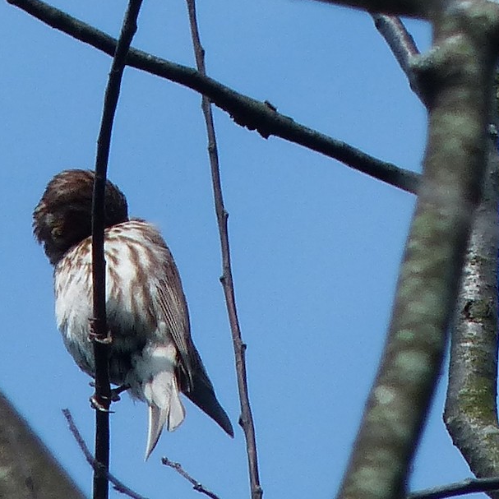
[INFO] the bird at (x=128, y=302) maximum length: 13.5 centimetres
[INFO] true width of the bird at (x=128, y=302): 5.6 centimetres
[INFO] sensor-to-bird at (x=128, y=302) distance: 87.0 centimetres
